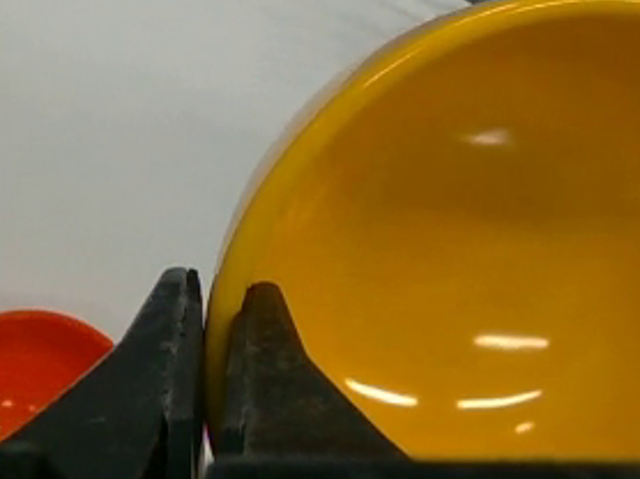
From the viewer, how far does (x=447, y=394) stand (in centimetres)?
17.8

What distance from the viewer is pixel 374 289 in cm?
17.1

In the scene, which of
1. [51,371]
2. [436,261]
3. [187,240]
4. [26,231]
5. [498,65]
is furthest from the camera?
[187,240]

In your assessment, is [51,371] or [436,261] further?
[51,371]

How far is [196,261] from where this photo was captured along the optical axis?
502 mm

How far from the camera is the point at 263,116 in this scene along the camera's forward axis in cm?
54.7

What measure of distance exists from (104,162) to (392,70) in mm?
400

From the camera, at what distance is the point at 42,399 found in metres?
0.420

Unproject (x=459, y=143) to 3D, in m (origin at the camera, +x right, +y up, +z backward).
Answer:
(0.025, 0.017, -0.163)

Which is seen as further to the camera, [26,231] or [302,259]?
[26,231]

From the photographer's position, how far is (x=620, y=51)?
0.463ft

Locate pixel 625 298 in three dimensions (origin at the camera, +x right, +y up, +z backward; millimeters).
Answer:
(59, -11, -178)

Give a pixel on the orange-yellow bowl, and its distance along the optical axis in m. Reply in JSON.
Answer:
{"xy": [558, 238], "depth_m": 0.176}

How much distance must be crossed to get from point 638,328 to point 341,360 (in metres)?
0.058

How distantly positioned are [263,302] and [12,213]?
37.1cm

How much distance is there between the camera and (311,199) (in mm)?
157

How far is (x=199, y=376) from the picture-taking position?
0.327 feet

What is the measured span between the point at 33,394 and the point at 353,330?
0.949 ft
